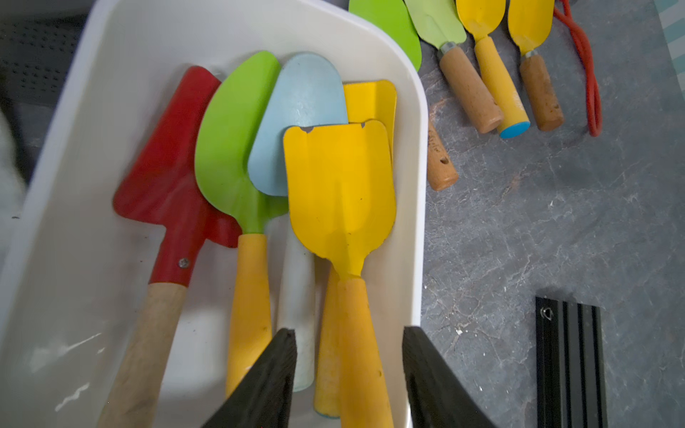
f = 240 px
(1) Which way does the pale blue shovel at 300,111 slide in the picture if it's pulled toward the red shovel at 167,178, left or right?
Solution: Left.
(2) To grab the pale blue shovel at 300,111 from the side while staying clear of the red shovel at 167,178, approach from its left or right side, camera's view?
Solution: Right.
(3) Nudging the box at 111,56 so it sits nearer the image's vertical centre line means moving it which way, left or right?
Solution: Right.
(4) Measuring sideways from the green shovel at 230,148, which edge of the frame, right or left, could a ruler reach in the shortest distance?
Solution: Left.
